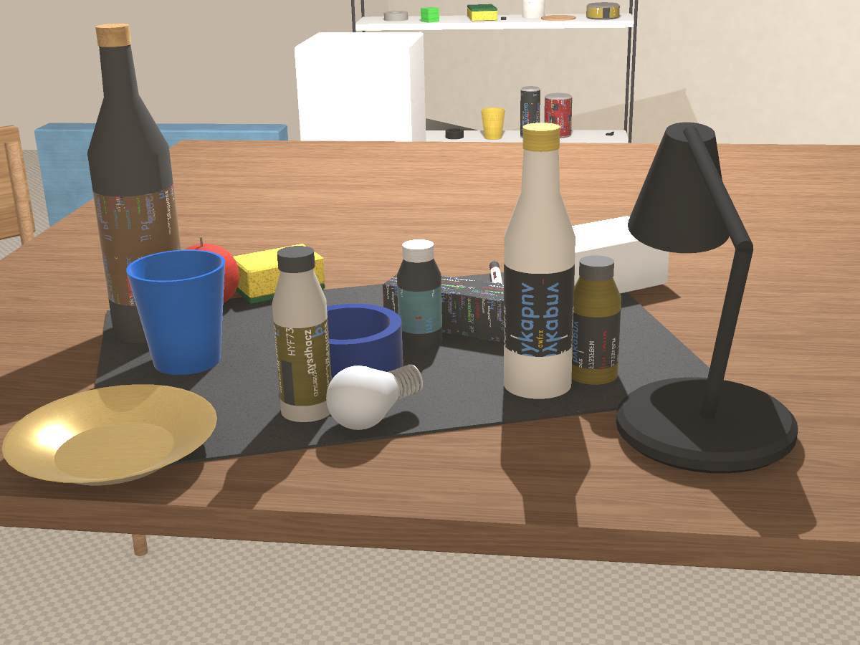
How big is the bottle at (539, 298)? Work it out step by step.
Real size ~ 23.6 cm
Opposite edges: (539, 122), (539, 398)
Size in the image = 398 - 122 = 276 px
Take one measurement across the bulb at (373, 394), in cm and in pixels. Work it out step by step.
Real size ~ 4.5 cm
Opposite edges: (373, 369), (375, 424)
Size in the image = sqrt((375 - 373)**2 + (424 - 369)**2) = 55 px
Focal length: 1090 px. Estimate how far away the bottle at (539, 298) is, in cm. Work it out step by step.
Distance from the camera = focal length * real size / size in the image = 1090 * 23.6 / 276 = 93.2 cm
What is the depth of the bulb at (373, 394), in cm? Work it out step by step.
Distance from the camera = focal length * real size / size in the image = 1090 * 4.5 / 55 = 89.2 cm
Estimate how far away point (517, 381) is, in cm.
94.6
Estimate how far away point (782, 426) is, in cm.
85.0
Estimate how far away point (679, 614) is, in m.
2.075
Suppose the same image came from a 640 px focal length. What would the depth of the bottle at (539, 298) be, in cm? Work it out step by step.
Distance from the camera = focal length * real size / size in the image = 640 * 23.6 / 276 = 54.7 cm
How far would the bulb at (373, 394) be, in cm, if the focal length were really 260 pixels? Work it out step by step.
Distance from the camera = focal length * real size / size in the image = 260 * 4.5 / 55 = 21.3 cm
